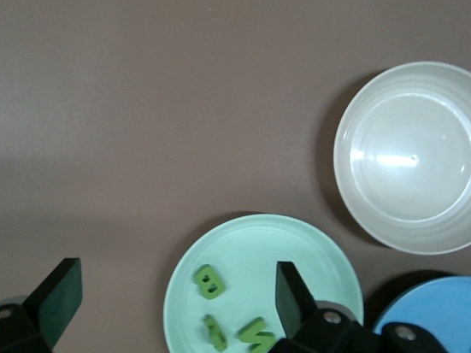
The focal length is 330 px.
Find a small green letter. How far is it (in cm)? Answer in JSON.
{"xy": [208, 279], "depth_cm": 34.0}
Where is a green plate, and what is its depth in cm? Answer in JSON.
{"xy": [244, 248], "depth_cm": 34.5}
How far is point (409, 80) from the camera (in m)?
0.346
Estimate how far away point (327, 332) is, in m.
0.097
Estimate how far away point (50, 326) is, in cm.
11.9
